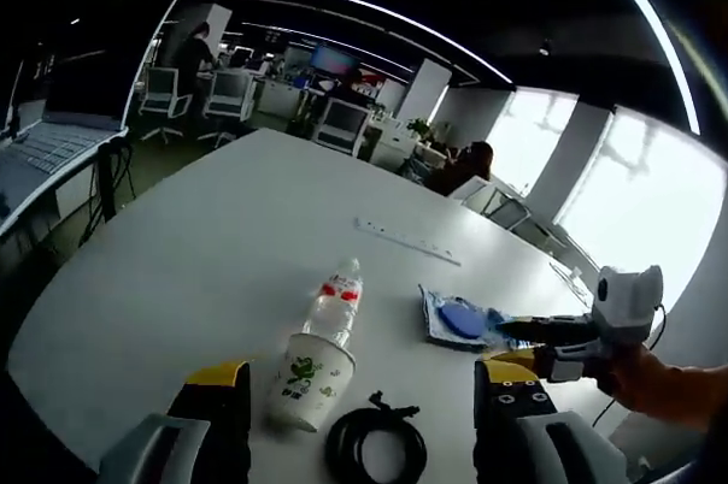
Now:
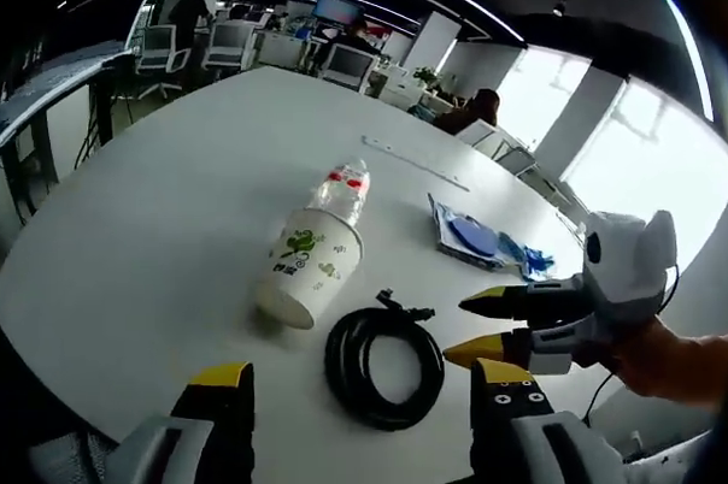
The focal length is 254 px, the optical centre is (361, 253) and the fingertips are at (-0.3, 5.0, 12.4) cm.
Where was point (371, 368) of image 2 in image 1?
[364, 457]
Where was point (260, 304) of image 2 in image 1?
[271, 414]
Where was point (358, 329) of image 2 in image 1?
[353, 428]
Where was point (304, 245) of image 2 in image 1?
[306, 372]
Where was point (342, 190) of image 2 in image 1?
[336, 305]
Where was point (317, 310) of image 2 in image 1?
[319, 422]
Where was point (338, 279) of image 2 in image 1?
[335, 396]
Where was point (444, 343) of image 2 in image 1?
[427, 431]
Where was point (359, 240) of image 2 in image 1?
[352, 359]
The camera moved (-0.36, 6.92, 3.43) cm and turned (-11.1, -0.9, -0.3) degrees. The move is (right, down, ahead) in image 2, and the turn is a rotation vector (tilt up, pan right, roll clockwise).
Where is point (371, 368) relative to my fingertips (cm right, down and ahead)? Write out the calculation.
Match in image 1: (364, 457)
Lens distortion: too large to triangulate
Depth ≈ 19.7 cm
Right of the camera ≈ 0.8 cm
Down from the camera ≈ 9.7 cm
Offset = (right, down, depth) - fingertips = (0.8, 9.7, 19.7) - (-0.3, 5.0, 12.4) = (1.1, 4.7, 7.3) cm
Would the fingertips close on that exact spot? no
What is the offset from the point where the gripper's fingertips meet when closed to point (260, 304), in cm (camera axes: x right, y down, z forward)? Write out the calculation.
Match in image 1: (271, 414)
Lens distortion: too large to triangulate
Depth ≈ 17.7 cm
Right of the camera ≈ -7.6 cm
Down from the camera ≈ 3.8 cm
Offset = (right, down, depth) - fingertips = (-7.6, 3.8, 17.7) - (-0.3, 5.0, 12.4) = (-7.3, -1.2, 5.3) cm
Would the fingertips close on that exact spot? no
